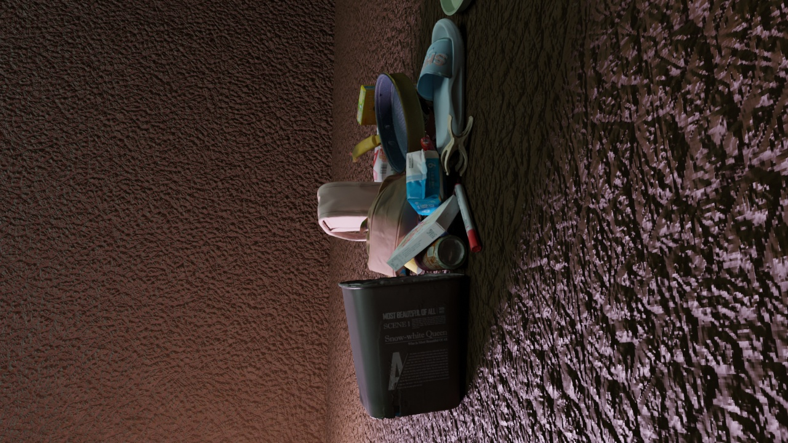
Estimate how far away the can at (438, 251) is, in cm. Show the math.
Opposite edges: (416, 256), (466, 256)
Actual size ≈ 8.8 cm
Size in pixels = 466 - 416 = 50 px
Focal length ≈ 560 px
Distance = focal length × actual size / size in pixels = 560 × 8.8 / 50 = 98.6 cm
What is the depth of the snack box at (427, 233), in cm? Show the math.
Opposite edges: (388, 265), (458, 205)
Actual size ≈ 16.0 cm
Size in pixels = √((458 - 388)² + (265 - 205)²) = 92 px
Distance = focal length × actual size / size in pixels = 560 × 16.0 / 92 = 97.4 cm
